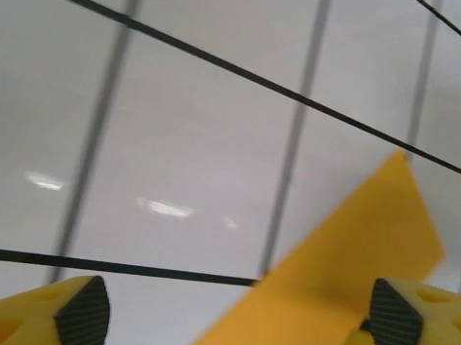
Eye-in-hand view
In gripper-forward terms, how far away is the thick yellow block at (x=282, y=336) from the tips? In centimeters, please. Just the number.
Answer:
7.4
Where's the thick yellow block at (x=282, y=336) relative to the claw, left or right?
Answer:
right
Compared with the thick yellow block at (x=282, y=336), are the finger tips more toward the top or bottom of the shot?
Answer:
top
